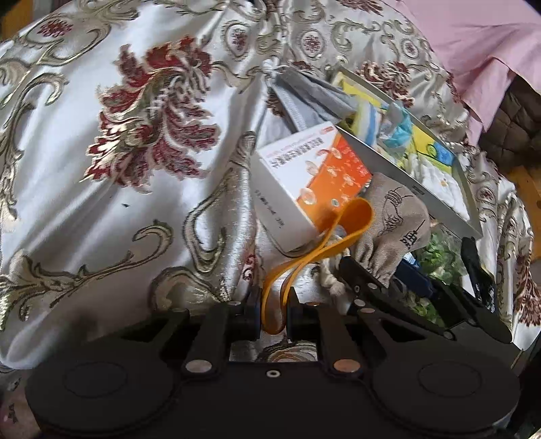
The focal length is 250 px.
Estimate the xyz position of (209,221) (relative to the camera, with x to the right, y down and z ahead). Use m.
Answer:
(-0.042, -0.008, 0.162)

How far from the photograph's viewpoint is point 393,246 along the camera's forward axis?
0.198 m

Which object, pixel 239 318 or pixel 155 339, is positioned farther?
pixel 239 318

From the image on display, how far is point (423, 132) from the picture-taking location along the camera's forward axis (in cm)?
46.7

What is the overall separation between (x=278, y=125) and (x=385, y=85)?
15.60 inches

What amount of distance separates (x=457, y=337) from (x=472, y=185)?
23.40 inches

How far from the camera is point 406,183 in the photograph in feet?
1.021

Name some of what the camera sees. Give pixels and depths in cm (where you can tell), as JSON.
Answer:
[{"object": "white-and-orange box", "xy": [311, 182], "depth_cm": 19.2}, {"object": "orange elastic band", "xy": [325, 243]}, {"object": "floral satin bedspread", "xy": [118, 152], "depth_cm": 13.1}]

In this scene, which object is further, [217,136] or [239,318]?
[217,136]

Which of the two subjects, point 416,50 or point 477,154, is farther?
point 477,154

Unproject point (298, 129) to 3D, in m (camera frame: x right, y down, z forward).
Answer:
(0.027, -0.111, 0.255)

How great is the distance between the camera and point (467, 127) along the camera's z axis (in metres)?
0.553

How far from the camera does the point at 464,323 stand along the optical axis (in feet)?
0.424

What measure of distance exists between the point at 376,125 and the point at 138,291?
328 millimetres

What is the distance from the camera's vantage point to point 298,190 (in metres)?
0.181

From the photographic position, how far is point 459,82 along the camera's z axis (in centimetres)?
58.6

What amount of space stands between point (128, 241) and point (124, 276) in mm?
22

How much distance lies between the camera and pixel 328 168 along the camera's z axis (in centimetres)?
21.3
